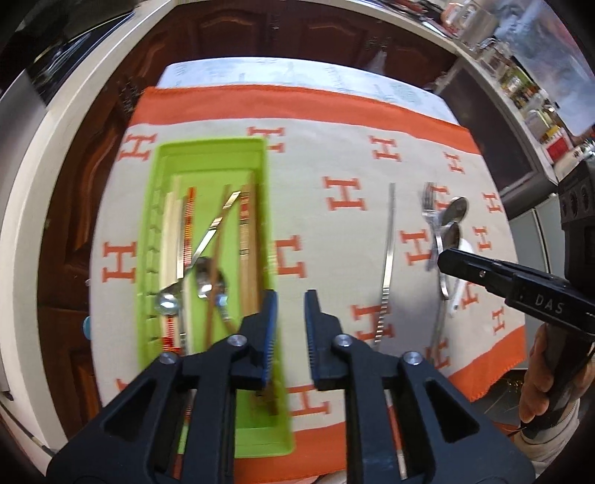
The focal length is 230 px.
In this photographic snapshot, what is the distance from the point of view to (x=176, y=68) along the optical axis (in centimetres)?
31.5

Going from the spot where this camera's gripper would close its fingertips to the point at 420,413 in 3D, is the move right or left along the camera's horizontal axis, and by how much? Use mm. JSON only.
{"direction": "right", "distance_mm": 37}

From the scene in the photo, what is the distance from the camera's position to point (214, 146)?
21.6 centimetres

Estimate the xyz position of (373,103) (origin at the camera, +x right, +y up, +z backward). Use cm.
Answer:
(14.6, 23.5, -34.2)

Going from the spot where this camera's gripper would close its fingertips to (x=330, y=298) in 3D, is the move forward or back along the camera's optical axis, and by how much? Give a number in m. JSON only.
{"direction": "forward", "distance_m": 0.094}

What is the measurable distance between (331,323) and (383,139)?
0.312 metres

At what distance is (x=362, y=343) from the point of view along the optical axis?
0.078m

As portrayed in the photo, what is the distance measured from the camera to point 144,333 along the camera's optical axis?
151 mm

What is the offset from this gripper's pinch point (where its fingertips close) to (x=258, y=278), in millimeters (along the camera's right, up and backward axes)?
(-31, -5, -84)

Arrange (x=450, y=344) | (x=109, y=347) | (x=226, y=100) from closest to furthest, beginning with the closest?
(x=109, y=347) < (x=450, y=344) < (x=226, y=100)

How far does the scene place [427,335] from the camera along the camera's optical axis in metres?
0.226

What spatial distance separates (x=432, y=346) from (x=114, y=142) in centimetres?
59.8

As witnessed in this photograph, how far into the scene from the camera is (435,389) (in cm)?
5.2

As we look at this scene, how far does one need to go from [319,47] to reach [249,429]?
3.281 ft

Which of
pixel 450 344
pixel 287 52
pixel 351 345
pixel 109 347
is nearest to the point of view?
pixel 351 345

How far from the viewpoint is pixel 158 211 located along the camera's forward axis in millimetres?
202

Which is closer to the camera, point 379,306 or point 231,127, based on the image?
point 379,306

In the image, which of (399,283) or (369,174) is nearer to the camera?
(399,283)

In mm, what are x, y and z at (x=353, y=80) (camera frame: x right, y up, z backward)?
(122, 309, -371)

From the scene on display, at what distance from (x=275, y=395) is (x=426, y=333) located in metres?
0.188

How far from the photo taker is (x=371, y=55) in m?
0.656

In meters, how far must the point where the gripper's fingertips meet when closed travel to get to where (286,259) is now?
0.100

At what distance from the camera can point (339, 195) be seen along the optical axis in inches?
10.40

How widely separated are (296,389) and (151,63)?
2.362 feet

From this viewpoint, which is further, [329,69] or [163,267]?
[329,69]

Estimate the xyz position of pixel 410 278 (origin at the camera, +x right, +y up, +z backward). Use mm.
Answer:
(142, -50, -246)

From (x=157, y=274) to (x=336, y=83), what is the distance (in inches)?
16.45
